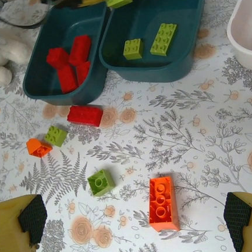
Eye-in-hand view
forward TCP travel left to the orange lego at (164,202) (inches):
6.2
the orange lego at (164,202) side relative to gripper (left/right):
right
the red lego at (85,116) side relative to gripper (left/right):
left
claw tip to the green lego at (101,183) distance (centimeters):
28.9
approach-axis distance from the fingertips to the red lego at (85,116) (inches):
12.3
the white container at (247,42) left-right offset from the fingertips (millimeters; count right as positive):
+185
